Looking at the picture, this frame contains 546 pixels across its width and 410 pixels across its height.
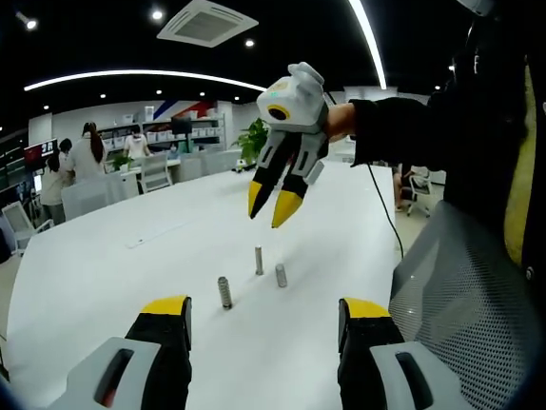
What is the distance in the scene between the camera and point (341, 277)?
333 millimetres

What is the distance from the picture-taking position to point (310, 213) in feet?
2.100

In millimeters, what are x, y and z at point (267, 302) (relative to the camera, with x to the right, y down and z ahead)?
(-8, 152, 286)

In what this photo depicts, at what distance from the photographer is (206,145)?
596.9 cm

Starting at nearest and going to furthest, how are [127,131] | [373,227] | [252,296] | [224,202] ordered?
1. [252,296]
2. [373,227]
3. [224,202]
4. [127,131]

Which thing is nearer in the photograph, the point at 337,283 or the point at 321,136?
the point at 321,136

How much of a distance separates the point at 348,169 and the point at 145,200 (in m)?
1.413

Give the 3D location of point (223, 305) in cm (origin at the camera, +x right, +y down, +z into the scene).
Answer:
(-7.6, 15.5, 27.4)

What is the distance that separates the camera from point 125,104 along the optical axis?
12.939 feet

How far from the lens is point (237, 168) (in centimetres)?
147.2

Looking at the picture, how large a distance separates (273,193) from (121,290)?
0.699m

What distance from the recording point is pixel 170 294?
0.293m

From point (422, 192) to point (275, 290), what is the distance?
2.864 m

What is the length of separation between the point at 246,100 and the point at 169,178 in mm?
4917

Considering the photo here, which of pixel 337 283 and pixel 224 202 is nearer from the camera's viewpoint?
pixel 337 283

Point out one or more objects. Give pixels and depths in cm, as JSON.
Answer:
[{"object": "bare pin", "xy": [259, 260], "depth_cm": 34.7}]

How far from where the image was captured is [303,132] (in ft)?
0.816

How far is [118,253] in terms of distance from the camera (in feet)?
1.316
